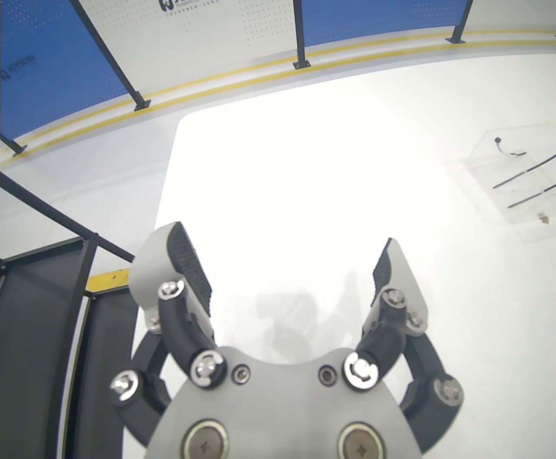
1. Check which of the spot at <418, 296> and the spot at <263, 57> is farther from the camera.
spot at <263, 57>
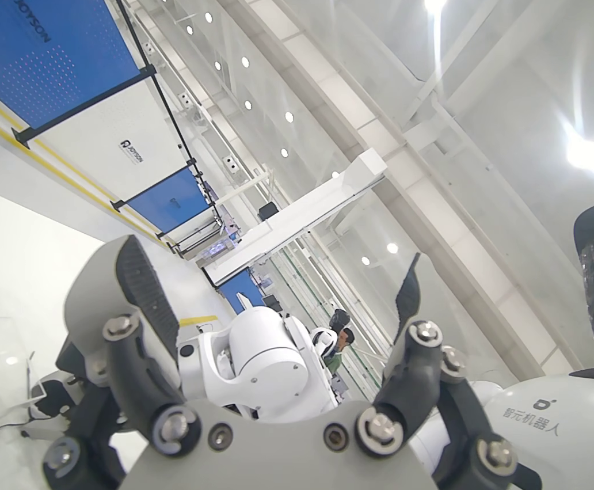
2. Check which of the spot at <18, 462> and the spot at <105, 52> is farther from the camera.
spot at <105, 52>
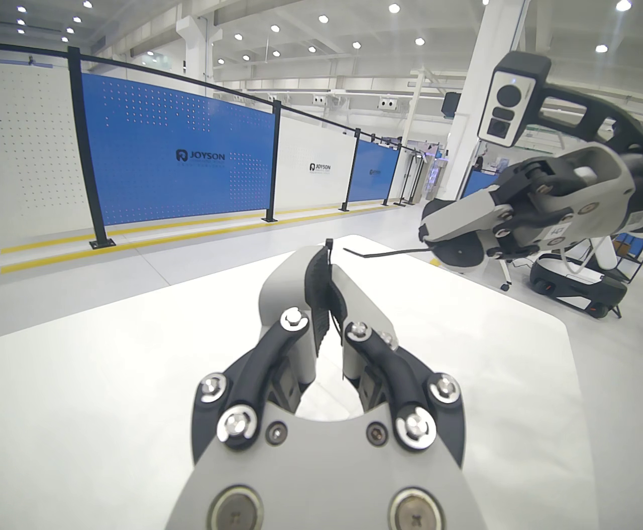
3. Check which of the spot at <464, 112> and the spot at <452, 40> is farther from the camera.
spot at <452, 40>
